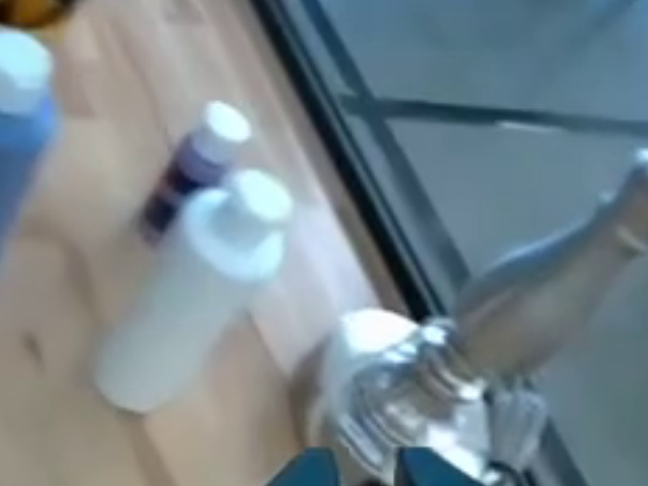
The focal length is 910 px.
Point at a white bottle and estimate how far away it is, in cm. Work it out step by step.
Pixel: (222, 252)
Edges: (153, 267), (235, 316)
Span in pixels = √((235 − 153)² + (316 − 267)²) = 96 px
Actual span ≈ 4.4 cm
Distance from the camera = focal length × actual span / span in pixels = 910 × 4.4 / 96 = 41.7 cm
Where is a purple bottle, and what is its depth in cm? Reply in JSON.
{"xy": [202, 160], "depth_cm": 51.3}
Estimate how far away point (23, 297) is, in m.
0.50
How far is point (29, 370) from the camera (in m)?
0.48
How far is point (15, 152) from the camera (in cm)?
38.2
